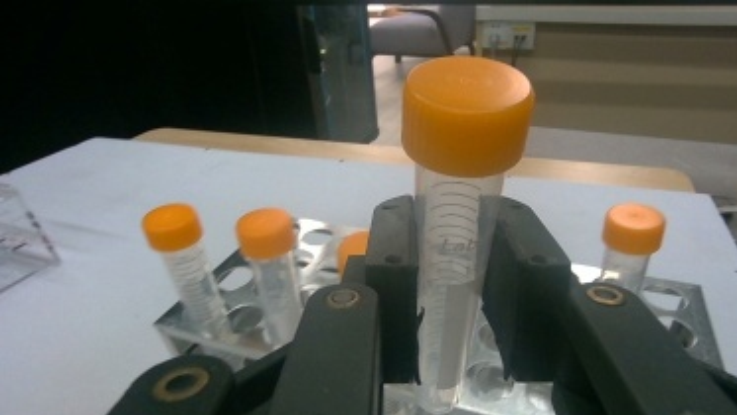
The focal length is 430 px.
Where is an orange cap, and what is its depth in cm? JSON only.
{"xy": [469, 95], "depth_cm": 5.7}
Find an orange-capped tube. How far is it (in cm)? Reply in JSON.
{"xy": [635, 222], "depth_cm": 15.7}
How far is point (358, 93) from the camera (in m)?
1.987
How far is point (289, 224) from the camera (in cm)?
16.3
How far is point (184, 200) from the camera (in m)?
0.457
